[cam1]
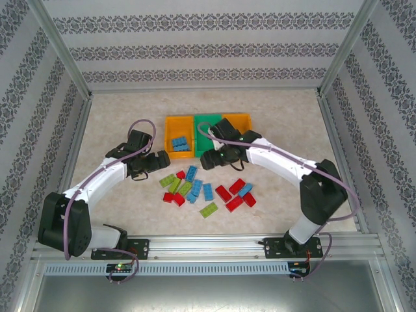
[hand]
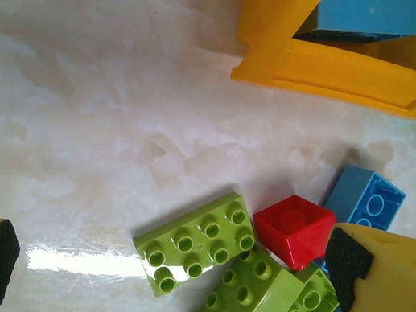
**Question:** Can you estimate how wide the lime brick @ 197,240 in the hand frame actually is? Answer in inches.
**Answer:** 1.2 inches

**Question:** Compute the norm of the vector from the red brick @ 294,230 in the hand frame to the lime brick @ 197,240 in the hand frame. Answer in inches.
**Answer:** 2.0 inches

